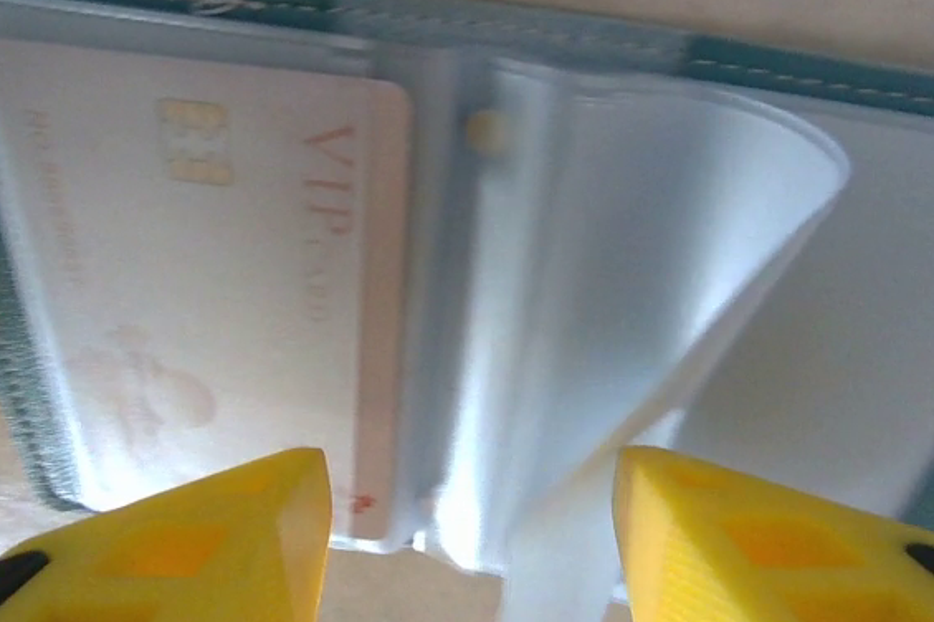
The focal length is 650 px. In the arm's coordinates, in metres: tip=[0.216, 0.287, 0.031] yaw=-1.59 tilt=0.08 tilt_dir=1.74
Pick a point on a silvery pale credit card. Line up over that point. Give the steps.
Silvery pale credit card: at (200, 212)
Going straight down, the gripper lands at: (476, 416)
Offset right in the image ≈ -0.037 m
Offset up in the image ≈ 0.037 m
Image right, in the arm's axes = (cos(yaw), sin(yaw)) = (cos(-1.59), sin(-1.59)) = (-0.019, -1.000)
Image up, in the arm's axes = (-sin(yaw), cos(yaw)) = (1.000, -0.019)
Move = offset right × image right + offset up × image up = -0.037 × (-0.019, -1.000) + 0.037 × (1.000, -0.019) = (0.038, 0.036) m
New position = tip + move = (0.216, 0.287) + (0.038, 0.036) = (0.254, 0.323) m
Distance to move = √(0.038² + 0.036²) = 0.052 m
Already lined up (within 0.02 m)? 0.052 ≥ 0.02, so no
